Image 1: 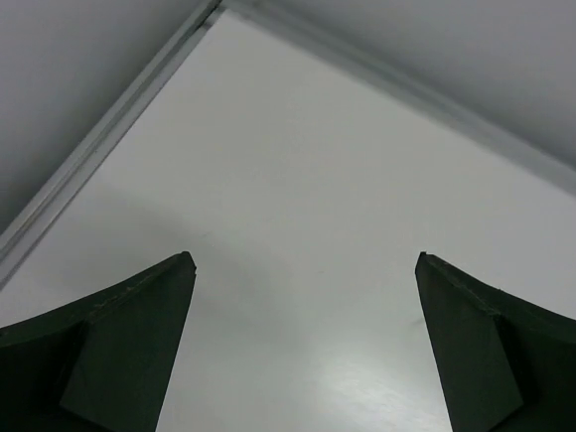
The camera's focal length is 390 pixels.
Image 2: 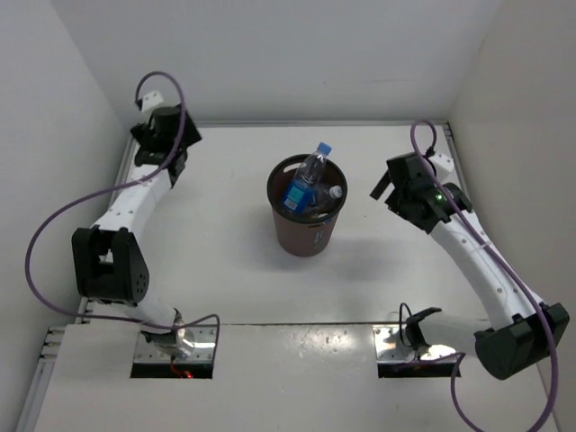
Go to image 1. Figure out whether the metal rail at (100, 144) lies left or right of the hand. left
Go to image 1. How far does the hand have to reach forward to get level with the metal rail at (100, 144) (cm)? 23.9
